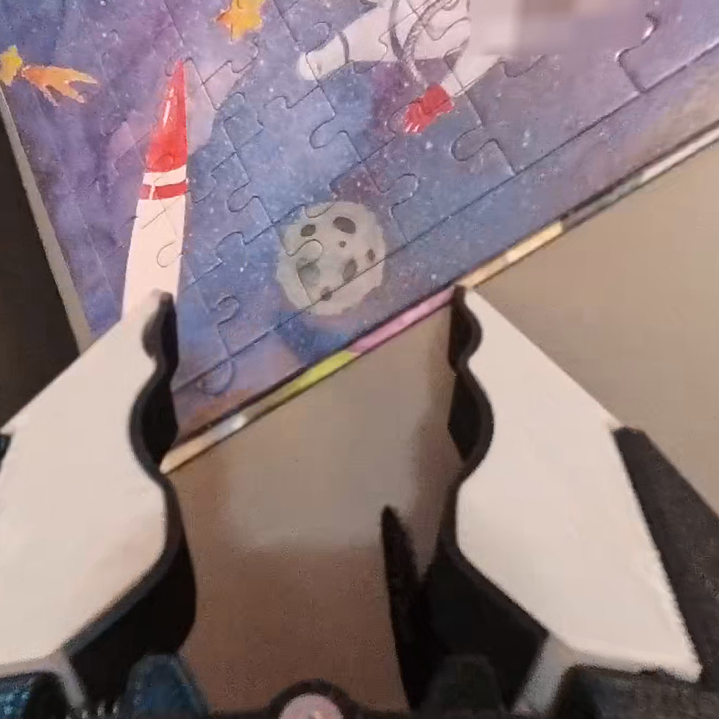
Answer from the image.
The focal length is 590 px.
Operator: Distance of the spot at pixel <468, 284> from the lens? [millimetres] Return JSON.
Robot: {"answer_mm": 154}
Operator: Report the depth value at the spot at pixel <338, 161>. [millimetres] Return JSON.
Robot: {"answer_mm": 169}
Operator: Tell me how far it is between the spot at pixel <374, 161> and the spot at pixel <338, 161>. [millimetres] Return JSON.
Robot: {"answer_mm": 11}
